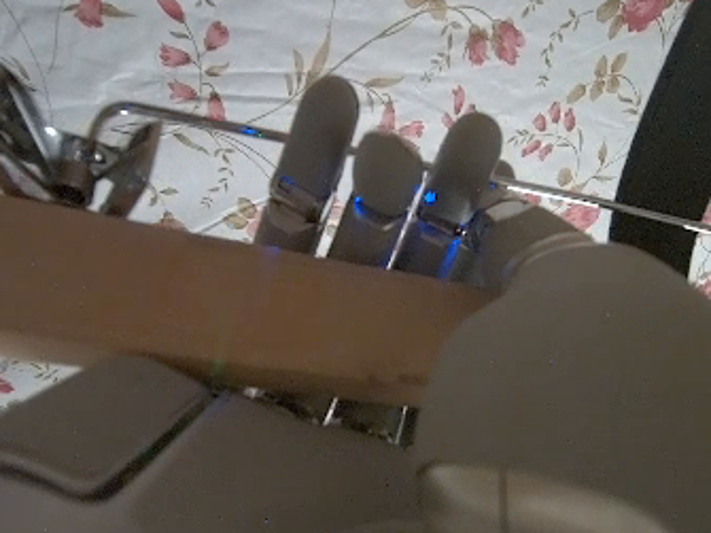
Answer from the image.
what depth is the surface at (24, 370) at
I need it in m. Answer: approximately 0.542 m
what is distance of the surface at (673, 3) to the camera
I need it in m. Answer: approximately 0.481 m
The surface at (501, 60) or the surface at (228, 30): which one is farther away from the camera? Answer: the surface at (501, 60)
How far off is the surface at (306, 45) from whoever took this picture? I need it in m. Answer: approximately 0.423 m
